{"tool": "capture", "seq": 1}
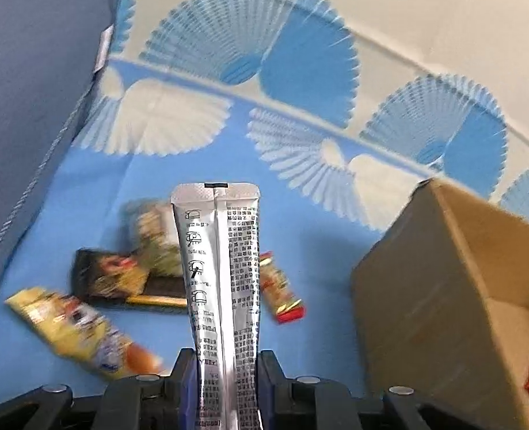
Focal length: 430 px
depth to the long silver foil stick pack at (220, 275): 156 mm
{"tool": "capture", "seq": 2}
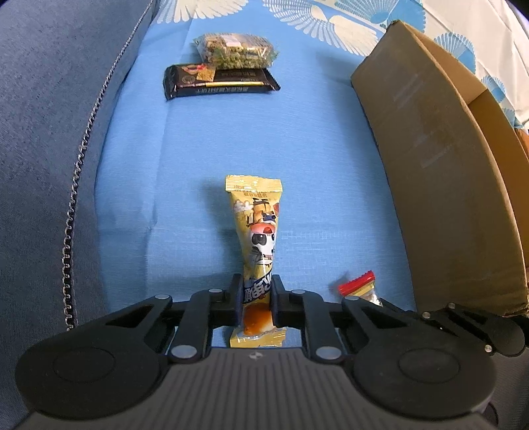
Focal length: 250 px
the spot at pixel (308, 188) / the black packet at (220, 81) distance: 137 mm
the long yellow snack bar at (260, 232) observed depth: 139 mm
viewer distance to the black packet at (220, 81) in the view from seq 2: 215 mm
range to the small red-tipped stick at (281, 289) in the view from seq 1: 340 mm
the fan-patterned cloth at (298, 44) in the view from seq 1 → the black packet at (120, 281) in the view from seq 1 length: 371 mm
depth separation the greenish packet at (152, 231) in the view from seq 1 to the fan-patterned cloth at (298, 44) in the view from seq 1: 213 mm
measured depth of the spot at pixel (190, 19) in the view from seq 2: 275 mm
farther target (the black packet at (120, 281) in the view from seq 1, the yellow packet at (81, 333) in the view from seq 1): the black packet
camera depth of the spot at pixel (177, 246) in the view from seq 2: 172 mm
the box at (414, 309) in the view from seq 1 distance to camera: 291 mm
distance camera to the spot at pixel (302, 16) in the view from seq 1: 488 mm
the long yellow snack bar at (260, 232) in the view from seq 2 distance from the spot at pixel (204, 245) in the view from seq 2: 57 mm
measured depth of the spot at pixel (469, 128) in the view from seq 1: 588 mm
